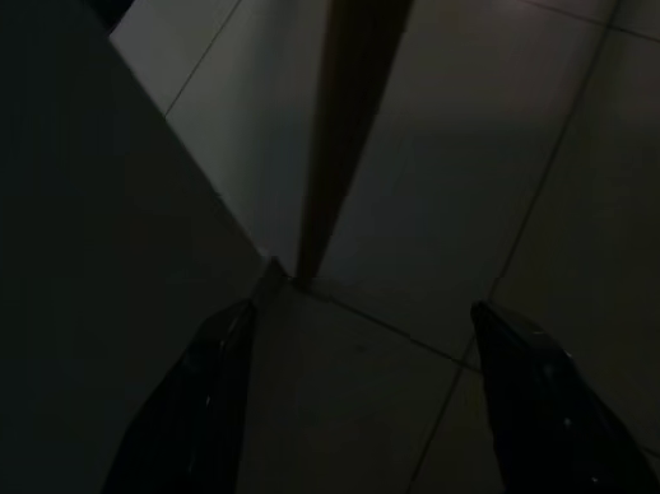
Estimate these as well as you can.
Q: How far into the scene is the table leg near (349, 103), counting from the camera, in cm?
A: ~35.3 cm
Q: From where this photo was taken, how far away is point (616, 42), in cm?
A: ~80.2 cm
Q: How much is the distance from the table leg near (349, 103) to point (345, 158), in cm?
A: ~7.6 cm
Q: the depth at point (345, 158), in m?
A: ~0.425 m
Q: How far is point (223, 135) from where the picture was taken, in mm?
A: ~805 mm
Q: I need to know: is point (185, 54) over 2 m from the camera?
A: no
